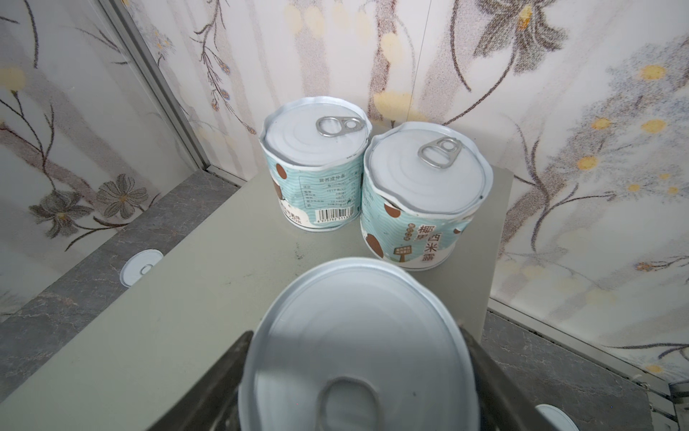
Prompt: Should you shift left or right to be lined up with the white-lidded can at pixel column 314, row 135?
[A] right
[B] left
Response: B

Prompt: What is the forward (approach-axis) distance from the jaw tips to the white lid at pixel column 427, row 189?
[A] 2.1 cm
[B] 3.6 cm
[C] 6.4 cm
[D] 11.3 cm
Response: C

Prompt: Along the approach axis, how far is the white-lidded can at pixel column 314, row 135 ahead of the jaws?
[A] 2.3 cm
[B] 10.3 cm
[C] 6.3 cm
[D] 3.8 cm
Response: B

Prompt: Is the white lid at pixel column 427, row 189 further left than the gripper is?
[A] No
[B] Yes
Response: A

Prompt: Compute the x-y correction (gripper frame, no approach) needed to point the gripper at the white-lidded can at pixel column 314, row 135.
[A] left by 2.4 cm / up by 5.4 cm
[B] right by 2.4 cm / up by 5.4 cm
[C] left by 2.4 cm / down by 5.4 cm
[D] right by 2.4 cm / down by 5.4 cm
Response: A

